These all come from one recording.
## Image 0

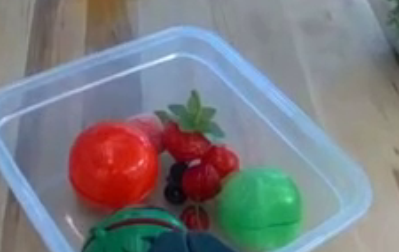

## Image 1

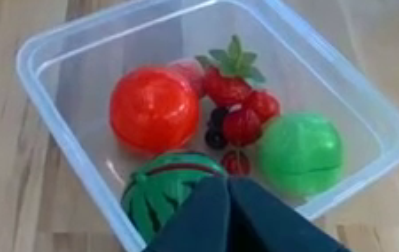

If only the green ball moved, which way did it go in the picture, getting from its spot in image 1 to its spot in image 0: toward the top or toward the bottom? toward the bottom
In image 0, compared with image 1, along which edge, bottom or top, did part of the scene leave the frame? bottom
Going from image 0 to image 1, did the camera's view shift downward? yes
